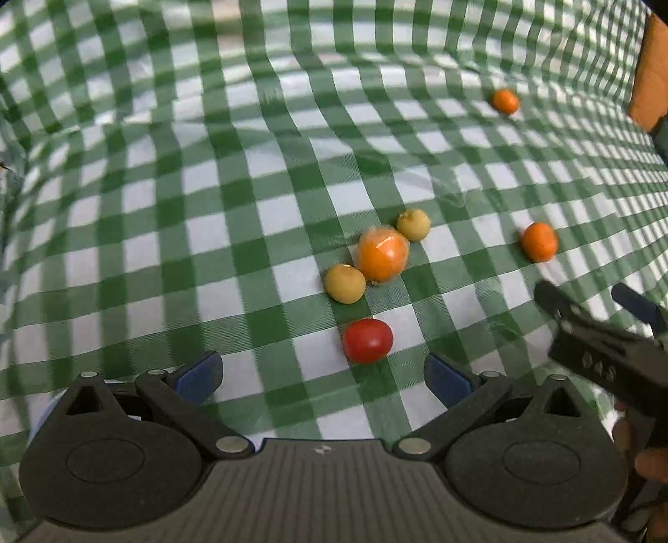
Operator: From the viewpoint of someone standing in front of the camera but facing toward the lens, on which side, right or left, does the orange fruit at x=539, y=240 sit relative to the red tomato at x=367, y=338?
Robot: left
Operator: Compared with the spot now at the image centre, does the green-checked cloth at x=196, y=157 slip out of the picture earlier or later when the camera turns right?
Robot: earlier
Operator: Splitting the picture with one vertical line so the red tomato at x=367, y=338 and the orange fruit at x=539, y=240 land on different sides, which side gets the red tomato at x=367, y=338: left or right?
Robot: left
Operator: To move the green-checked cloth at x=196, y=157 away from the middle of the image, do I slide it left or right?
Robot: left
